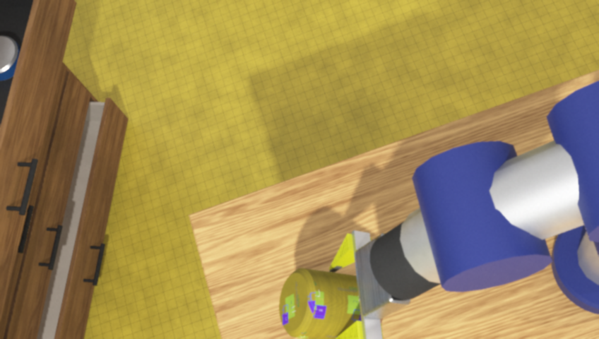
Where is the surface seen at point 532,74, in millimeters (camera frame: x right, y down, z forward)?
(581, -237, 2003)

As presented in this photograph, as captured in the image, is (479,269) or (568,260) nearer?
(479,269)

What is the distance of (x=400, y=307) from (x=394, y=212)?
0.265 meters

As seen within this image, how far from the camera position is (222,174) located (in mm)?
2046

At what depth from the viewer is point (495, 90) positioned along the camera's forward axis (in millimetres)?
2005

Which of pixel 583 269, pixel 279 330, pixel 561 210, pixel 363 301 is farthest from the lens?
pixel 279 330

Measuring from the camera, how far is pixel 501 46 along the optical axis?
2045 mm

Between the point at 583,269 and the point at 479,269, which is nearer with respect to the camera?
the point at 479,269

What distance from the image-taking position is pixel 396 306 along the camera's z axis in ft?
2.669

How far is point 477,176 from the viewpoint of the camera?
0.690 meters

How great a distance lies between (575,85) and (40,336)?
142.4 cm

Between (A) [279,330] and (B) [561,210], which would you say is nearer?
(B) [561,210]

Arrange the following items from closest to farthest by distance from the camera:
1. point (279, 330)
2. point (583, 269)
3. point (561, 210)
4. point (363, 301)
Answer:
1. point (561, 210)
2. point (363, 301)
3. point (583, 269)
4. point (279, 330)

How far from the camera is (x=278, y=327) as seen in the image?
1.036 meters

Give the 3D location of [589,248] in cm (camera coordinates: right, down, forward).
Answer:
(32.4, 8.8, 89.7)

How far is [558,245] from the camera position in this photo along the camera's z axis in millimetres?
980

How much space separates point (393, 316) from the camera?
3.335ft

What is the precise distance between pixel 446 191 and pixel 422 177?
0.104ft

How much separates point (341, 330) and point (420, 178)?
24.3 centimetres

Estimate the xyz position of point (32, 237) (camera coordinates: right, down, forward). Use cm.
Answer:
(-58.9, 15.0, 176.9)

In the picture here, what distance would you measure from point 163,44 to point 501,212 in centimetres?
168.4

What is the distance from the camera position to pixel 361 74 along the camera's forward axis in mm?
2084

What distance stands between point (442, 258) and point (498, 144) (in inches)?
4.43
